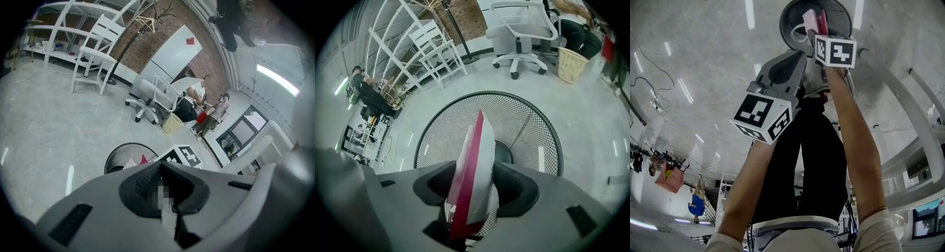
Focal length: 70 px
Which is the closer of the two, the point at x=126, y=72 or the point at x=96, y=100?
point at x=96, y=100
How much distance lies between the point at x=94, y=134 and the point at x=197, y=119, point to point? In centimetres, please. Number only.
241.6
When you look at this picture and think about how far things are from the camera, which would you say is nearer, the point at x=94, y=134 or the point at x=197, y=119?
point at x=94, y=134
